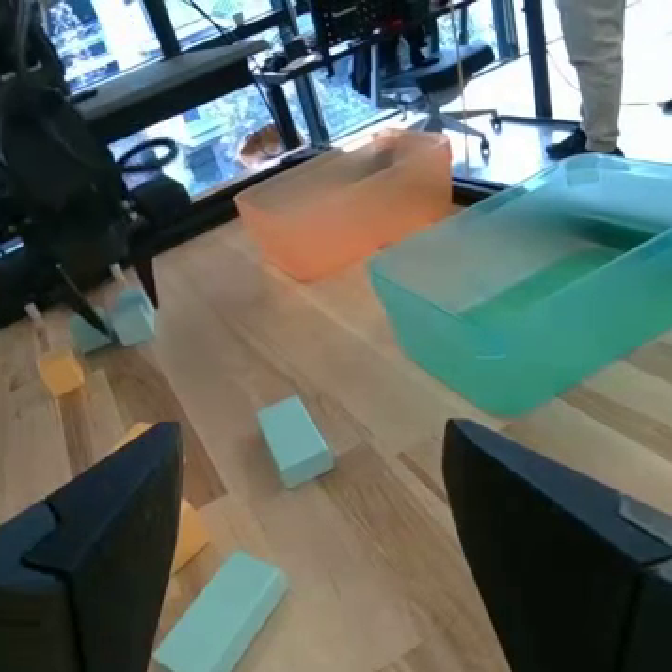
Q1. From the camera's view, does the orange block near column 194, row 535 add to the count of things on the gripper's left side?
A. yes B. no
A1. A

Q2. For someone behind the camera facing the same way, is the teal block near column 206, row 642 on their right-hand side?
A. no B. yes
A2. A

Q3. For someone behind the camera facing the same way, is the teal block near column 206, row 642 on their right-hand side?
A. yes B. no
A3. B

